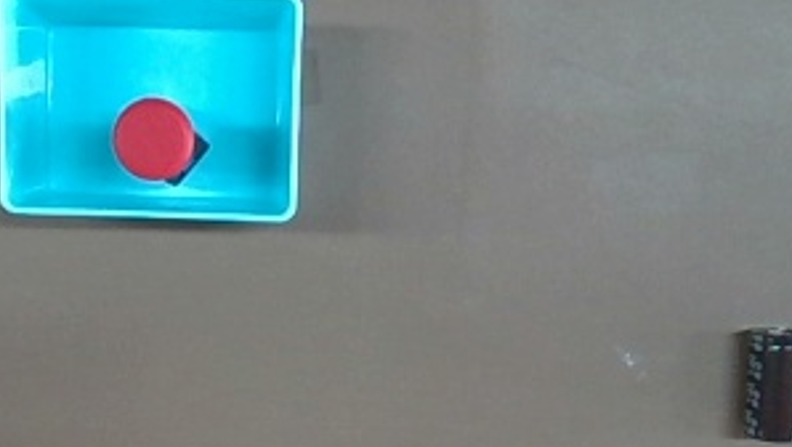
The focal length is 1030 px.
**Is the width of the round red cap at <155, 131> small enough for fingers that open to 21 millimetres?**
No.

**The blue bin at <83, 49> needs to end up where the round red cap at <155, 131> is; how far left/right, up/down and forward/back should it go by the camera's axes? Answer in mm.**
47 right; 60 down; 69 back

